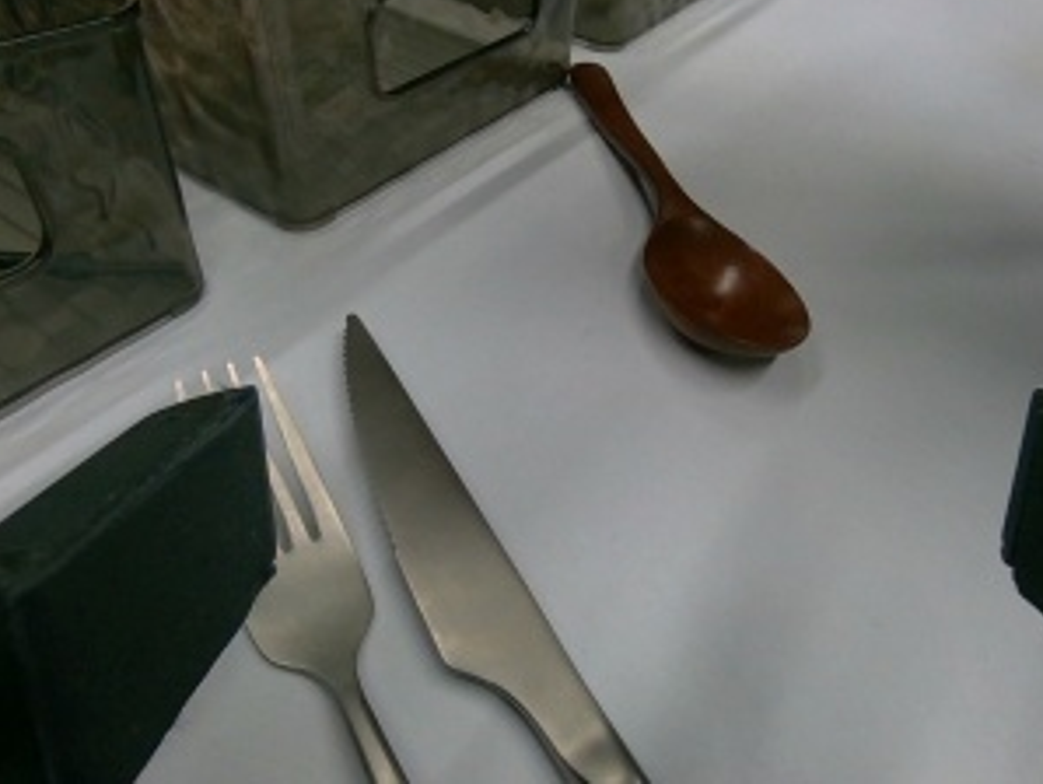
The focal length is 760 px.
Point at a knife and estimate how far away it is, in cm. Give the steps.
Pixel: (491, 631)
Endpoints: (414, 599), (500, 546)
Span in the image = sqrt((500 - 414)**2 + (599 - 546)**2) = 101 px
True span ~ 2.0 cm
Depth = focal length * true span / span in the image = 760 * 2.0 / 101 = 15.0 cm
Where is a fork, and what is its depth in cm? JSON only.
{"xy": [316, 607], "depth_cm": 14.9}
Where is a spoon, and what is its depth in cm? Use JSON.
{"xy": [726, 299], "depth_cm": 20.6}
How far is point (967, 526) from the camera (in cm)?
18.0
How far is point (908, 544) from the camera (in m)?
0.175
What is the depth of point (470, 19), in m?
0.270
